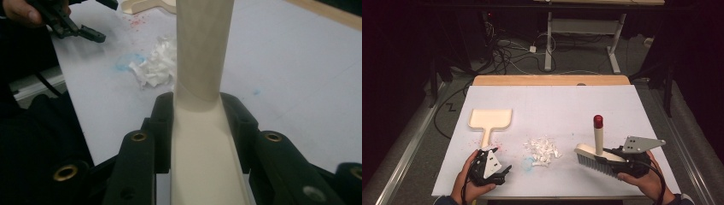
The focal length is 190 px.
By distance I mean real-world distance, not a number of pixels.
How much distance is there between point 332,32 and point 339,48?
0.052 m

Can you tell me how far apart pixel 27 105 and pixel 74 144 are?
114.9 cm

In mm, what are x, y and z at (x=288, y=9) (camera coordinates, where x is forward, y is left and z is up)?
(405, -237, 204)

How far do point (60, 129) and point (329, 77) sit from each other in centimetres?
41.2

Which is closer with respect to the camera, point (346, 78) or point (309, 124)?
point (309, 124)

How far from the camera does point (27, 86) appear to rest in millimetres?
1197

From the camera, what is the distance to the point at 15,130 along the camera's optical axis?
262mm

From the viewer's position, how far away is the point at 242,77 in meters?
0.283

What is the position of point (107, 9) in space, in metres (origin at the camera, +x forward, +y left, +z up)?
(0.444, 0.175, 0.225)

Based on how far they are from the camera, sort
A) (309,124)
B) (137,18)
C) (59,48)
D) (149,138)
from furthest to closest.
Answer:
(137,18) → (59,48) → (309,124) → (149,138)

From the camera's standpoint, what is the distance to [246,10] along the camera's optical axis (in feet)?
1.346

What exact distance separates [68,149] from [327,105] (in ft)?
1.166

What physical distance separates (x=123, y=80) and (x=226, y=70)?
0.162 metres

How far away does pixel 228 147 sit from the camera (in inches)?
3.16

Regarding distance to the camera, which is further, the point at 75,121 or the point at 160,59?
the point at 75,121

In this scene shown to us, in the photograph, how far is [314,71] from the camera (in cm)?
28.3

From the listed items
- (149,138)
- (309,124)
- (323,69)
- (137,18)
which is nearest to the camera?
(149,138)

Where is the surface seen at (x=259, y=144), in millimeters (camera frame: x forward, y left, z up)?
(69, -30, -16)

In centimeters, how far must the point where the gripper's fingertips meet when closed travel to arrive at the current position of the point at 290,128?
17.1

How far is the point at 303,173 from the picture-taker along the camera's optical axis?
0.054 m

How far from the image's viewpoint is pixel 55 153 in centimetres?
25.3

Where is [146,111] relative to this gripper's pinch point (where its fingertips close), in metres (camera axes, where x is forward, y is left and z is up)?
(0.139, 0.055, -0.006)

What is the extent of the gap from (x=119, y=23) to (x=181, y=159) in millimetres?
399

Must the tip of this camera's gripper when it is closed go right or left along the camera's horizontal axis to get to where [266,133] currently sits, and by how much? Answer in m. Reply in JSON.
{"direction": "right", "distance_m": 0.026}

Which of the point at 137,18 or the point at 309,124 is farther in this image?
the point at 137,18

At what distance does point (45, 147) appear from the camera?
0.250m

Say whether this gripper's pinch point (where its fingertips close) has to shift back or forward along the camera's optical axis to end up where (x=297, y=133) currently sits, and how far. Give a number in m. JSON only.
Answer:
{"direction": "forward", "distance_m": 0.109}
